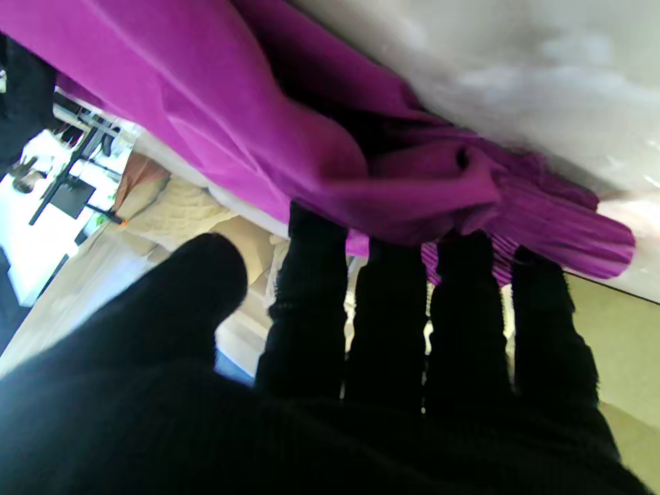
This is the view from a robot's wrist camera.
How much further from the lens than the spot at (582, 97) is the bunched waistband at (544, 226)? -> 1.2 in
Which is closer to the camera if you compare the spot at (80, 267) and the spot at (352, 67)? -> the spot at (352, 67)
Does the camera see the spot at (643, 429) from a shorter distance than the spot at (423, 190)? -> no
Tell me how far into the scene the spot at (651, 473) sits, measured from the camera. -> 6.1 in
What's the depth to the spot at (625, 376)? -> 6.8 in
